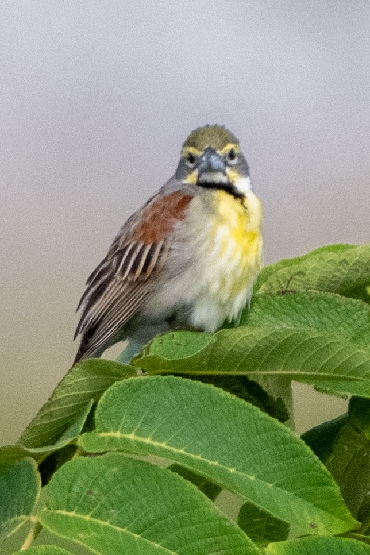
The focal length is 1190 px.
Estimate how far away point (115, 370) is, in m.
0.299
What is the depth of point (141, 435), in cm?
28.6
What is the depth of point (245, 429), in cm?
28.4
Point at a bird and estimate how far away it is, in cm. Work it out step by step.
Position in the image: (178, 254)
Endpoints: (75, 362), (246, 161)
Apparent size = √((246 − 75)² + (362 − 161)²) = 264 px
Real size ≈ 11.0 cm
Distance = focal length × real size / apparent size = 1190 × 11.0 / 264 = 49.6 cm
